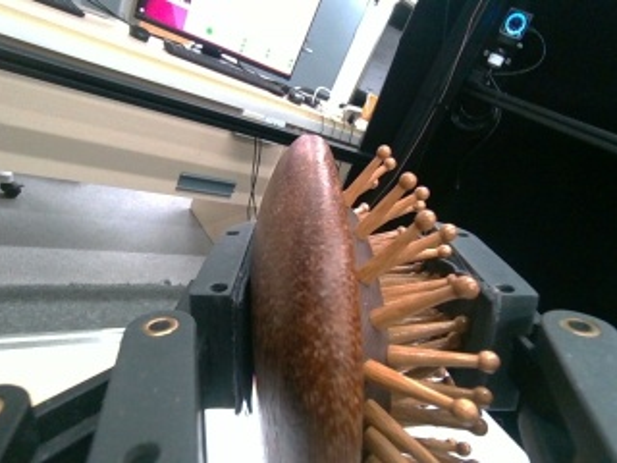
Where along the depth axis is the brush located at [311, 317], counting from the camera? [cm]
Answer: Around 6.7 centimetres.
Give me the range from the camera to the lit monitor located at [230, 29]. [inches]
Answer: It's roughly 59.6 inches from the lens.
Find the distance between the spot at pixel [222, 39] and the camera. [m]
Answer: Maybe 1.517 metres.
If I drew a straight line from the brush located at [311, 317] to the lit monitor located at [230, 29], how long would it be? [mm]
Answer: My estimate is 1655 millimetres.
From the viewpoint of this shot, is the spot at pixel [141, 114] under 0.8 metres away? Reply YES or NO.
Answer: NO
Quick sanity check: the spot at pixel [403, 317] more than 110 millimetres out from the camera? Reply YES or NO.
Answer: NO
